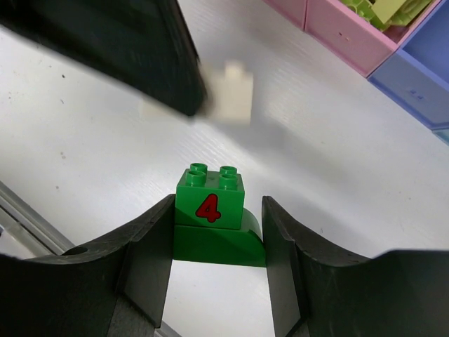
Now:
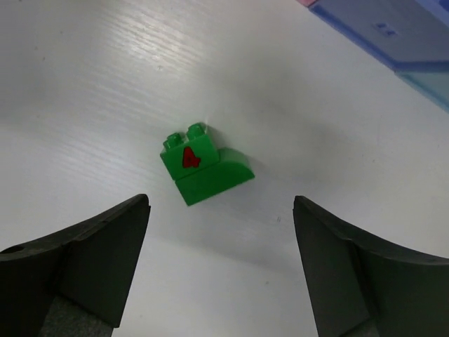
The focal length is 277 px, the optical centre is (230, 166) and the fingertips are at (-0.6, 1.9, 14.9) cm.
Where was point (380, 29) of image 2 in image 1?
[413, 95]
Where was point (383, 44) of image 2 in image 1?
[418, 107]
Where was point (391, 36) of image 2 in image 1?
[421, 100]
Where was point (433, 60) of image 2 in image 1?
out of view
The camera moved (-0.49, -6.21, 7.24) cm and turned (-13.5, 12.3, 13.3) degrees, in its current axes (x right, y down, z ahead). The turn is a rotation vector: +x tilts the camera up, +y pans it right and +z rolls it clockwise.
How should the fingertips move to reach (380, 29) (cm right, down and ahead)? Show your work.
Same point in image 1: (413, 95)
Lens distortion: small
With the camera's turn undone = (413, 95) rotated by (13.5, -12.3, -13.3) degrees = (324, -3)
Disparity in x = 324 - 380 = -56 px
Pixels from centre = 324 - 230 = 94 px
Depth = (focal length * move right - pixels from centre * move ahead) / disparity = (277 * (-0.49) - 94 * 7.24) / (-56) = (-135.73 - 680.56) / (-56) = -816.29 / (-56) = 14.6 cm
Right of the camera = (x - centre x) * depth / focal length = (380 - 230) * 14.6 / 277 = 7.9 cm
Down from the camera = (y - centre y) * depth / focal length = (29 - 166) * 14.6 / 277 = -7.2 cm
Offset = (right, down, depth) - fingertips = (7.9, -7.2, 14.6) - (-0.6, 1.9, 14.9) = (8.5, -9.1, -0.3) cm
If I closed now, would that point be between the fingertips? no
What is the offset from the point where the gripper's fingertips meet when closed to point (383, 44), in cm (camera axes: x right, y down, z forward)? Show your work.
Same point in image 1: (418, 107)
Lens distortion: small
With the camera's turn undone = (418, 107) rotated by (13.5, -12.3, -13.3) degrees = (330, 9)
Disparity in x = 330 - 383 = -53 px
Pixels from centre = 330 - 230 = 100 px
Depth = (focal length * move right - pixels from centre * move ahead) / disparity = (277 * (-0.49) - 100 * 7.24) / (-53) = (-135.73 - 724) / (-53) = -859.73 / (-53) = 16.2 cm
Right of the camera: about 9.1 cm
Down from the camera: about -7.2 cm
Offset = (right, down, depth) - fingertips = (9.1, -7.2, 16.2) - (-0.6, 1.9, 14.9) = (9.7, -9.1, 1.3) cm
If I closed now, would that point be between the fingertips? no
